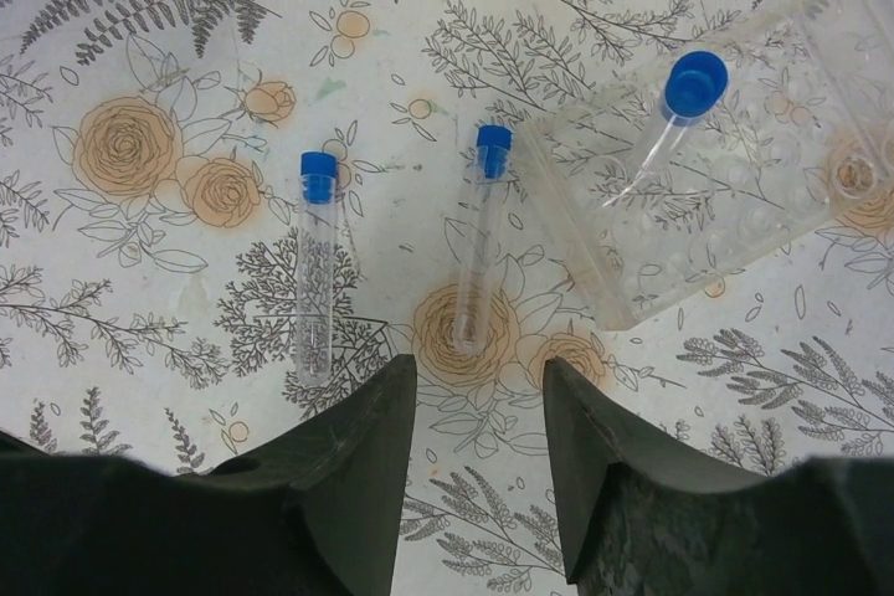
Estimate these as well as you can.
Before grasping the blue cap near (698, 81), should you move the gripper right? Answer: Yes
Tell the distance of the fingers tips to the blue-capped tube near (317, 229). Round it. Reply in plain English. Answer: Around 4 inches, I'd say.
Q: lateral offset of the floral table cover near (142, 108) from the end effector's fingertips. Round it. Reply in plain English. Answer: That's 5 inches to the left.
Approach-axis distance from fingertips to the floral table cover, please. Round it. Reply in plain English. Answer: That'd be 4 inches.
